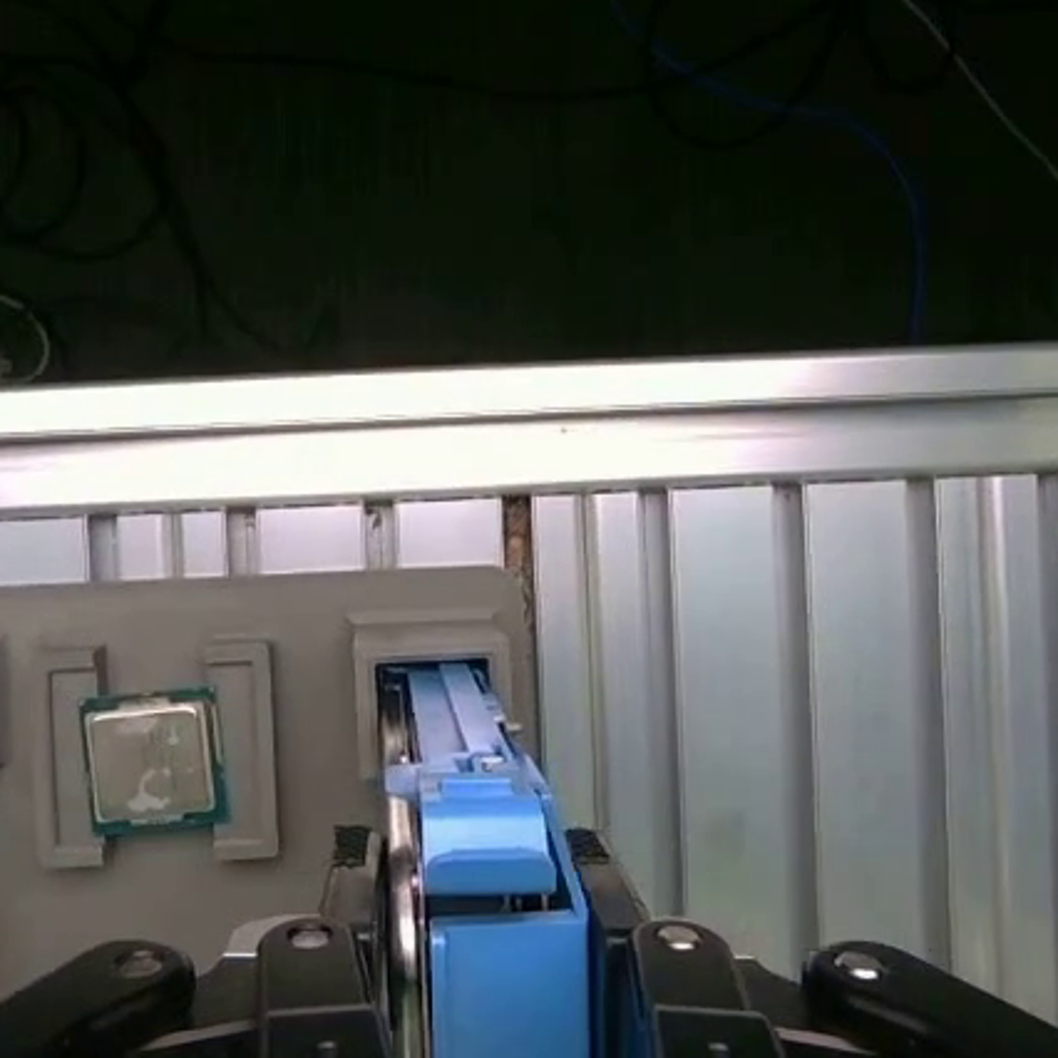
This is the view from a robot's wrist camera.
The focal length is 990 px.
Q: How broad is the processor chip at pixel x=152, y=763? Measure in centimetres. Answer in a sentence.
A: The real width of the processor chip at pixel x=152, y=763 is roughly 3.6 centimetres.
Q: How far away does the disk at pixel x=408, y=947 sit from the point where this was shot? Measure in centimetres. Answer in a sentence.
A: Seen from the camera, the disk at pixel x=408, y=947 lies at a depth of 13.0 centimetres.
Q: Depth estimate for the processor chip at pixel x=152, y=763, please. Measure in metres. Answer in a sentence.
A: The processor chip at pixel x=152, y=763 lies at roughly 0.260 metres from the camera.
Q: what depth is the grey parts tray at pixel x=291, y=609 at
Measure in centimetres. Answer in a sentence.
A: The camera sees the grey parts tray at pixel x=291, y=609 at a depth of 27.3 centimetres.
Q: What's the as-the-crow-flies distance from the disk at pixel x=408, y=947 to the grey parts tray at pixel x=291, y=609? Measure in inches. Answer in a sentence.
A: The straight-line distance between the disk at pixel x=408, y=947 and the grey parts tray at pixel x=291, y=609 is 5.9 inches.
